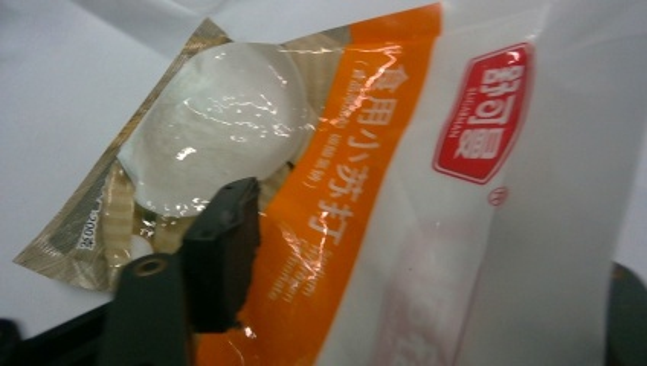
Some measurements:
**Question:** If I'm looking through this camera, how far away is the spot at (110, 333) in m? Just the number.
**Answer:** 0.05

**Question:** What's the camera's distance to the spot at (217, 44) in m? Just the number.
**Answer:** 0.20

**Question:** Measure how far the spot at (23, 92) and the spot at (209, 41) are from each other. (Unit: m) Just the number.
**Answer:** 0.13

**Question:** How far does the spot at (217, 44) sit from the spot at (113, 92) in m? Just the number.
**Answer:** 0.07

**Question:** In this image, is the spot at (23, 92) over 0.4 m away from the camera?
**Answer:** no

